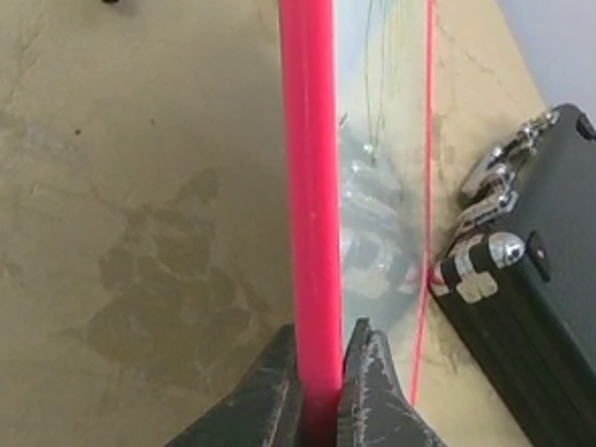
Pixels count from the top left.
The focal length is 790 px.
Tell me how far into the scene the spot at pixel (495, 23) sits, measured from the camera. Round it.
0.80 m or so.

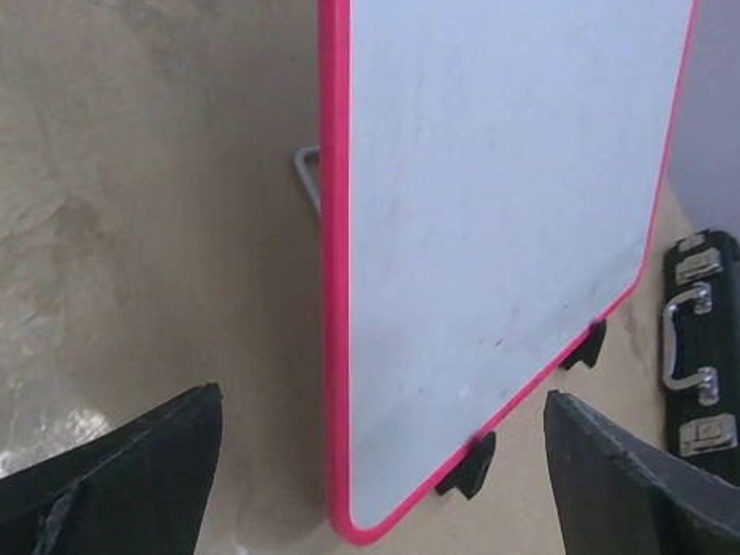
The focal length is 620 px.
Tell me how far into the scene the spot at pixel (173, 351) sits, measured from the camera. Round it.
0.22 m or so.

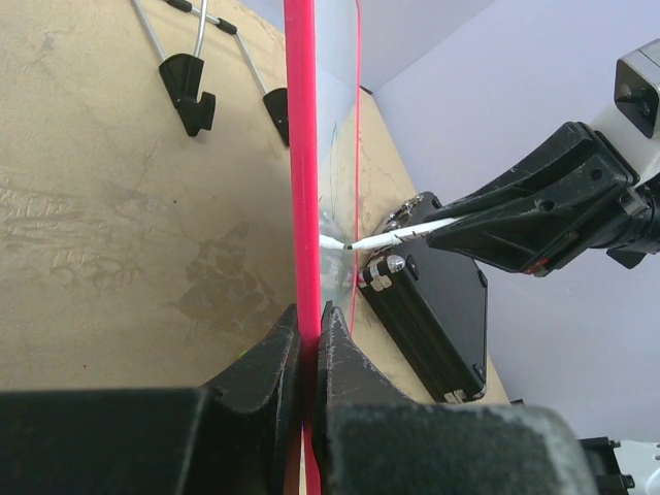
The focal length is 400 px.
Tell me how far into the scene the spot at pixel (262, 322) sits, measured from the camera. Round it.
0.32 m or so.

